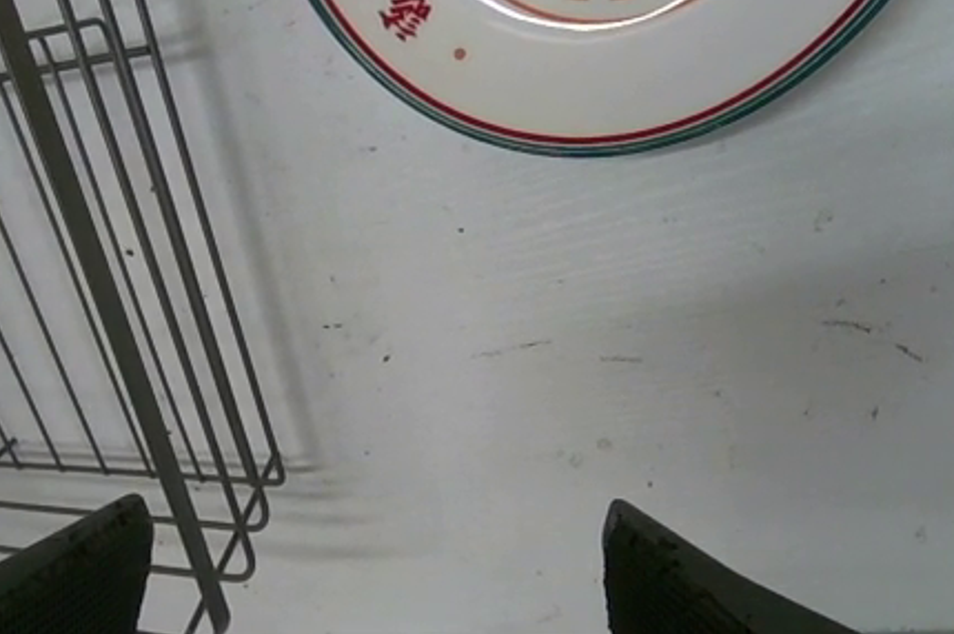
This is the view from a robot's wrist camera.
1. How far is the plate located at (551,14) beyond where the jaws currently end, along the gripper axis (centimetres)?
approximately 18.7 centimetres
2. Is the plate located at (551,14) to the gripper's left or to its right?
right
